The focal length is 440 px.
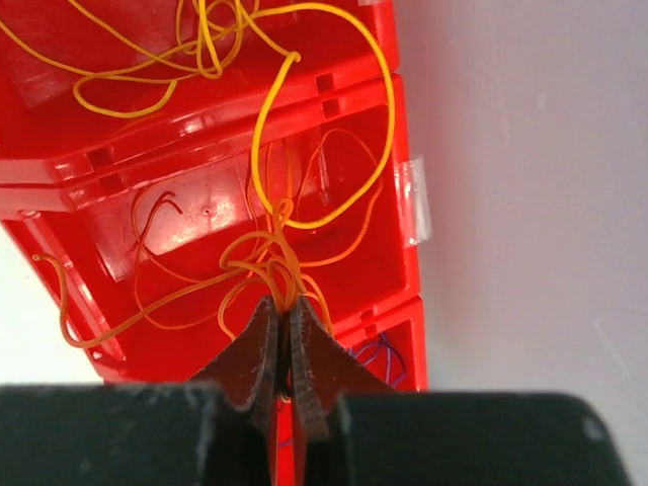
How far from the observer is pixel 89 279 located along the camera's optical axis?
8.10 inches

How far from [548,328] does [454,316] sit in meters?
0.078

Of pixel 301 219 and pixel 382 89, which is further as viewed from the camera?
pixel 301 219

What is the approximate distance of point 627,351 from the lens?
184mm

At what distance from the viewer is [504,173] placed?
0.198 metres

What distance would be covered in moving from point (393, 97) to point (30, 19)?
0.519 feet

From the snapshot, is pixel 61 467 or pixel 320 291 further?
pixel 320 291

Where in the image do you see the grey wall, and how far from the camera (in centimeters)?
(568,204), 17.6 centimeters

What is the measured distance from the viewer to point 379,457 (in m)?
0.030

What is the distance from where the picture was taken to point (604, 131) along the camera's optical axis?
149 mm

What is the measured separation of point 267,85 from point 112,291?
14.5 centimetres

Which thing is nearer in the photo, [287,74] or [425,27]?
[287,74]

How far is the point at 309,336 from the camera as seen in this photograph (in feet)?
0.326

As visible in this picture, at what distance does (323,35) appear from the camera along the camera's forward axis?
19.5 centimetres

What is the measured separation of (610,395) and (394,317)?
0.102 meters

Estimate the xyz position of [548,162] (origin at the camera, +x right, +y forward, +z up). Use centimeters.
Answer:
(8.6, 17.5, 3.1)

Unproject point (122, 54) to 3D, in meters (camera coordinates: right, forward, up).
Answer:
(-0.095, 0.198, 0.089)

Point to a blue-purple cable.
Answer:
[388, 367]

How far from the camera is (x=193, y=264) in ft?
0.850

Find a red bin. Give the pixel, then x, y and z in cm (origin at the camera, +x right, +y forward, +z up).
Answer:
(41, 204), at (-10.6, 15.5, 1.5)
